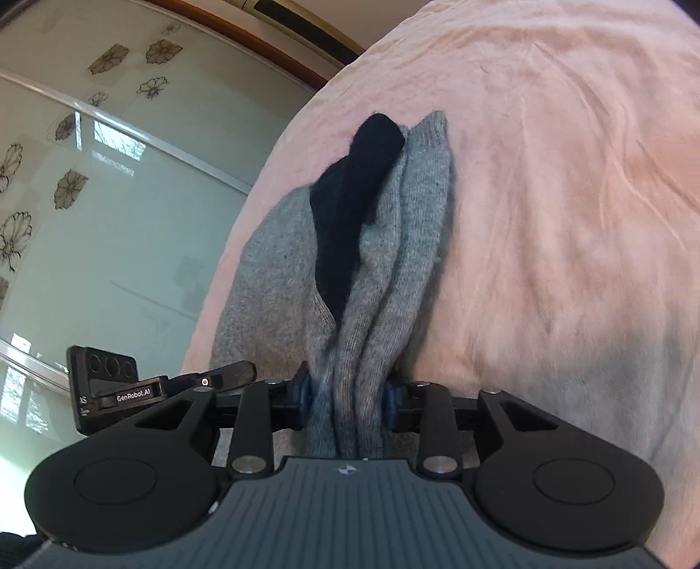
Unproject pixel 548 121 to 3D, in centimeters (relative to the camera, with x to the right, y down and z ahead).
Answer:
(10.9, -9.4, 13.3)

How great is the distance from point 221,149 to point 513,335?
1.154 meters

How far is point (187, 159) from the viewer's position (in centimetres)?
90.9

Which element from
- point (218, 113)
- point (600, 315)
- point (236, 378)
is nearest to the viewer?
point (600, 315)

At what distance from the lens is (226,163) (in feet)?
3.330

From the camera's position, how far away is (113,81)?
77.2 centimetres

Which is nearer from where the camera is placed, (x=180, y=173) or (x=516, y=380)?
(x=516, y=380)

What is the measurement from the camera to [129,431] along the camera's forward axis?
0.058 metres

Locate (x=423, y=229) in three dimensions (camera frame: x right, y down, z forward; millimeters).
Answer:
(36, -31, 147)

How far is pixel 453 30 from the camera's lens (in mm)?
259

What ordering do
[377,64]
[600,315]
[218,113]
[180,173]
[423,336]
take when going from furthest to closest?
1. [218,113]
2. [180,173]
3. [377,64]
4. [423,336]
5. [600,315]

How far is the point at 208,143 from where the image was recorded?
3.228 ft

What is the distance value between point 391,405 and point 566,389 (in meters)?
0.059

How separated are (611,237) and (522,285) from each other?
0.044m

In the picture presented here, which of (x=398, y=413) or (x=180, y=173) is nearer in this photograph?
(x=398, y=413)

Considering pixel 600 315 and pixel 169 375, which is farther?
pixel 169 375

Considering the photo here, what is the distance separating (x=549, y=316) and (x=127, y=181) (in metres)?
1.052

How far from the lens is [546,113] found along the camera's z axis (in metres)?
0.135

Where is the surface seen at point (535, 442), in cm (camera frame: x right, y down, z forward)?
(4.2, 3.3, 5.9)

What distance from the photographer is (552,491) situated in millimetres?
44

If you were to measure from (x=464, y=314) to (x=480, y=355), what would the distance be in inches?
0.86

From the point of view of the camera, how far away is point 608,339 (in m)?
0.082

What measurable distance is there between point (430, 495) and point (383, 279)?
0.315 ft
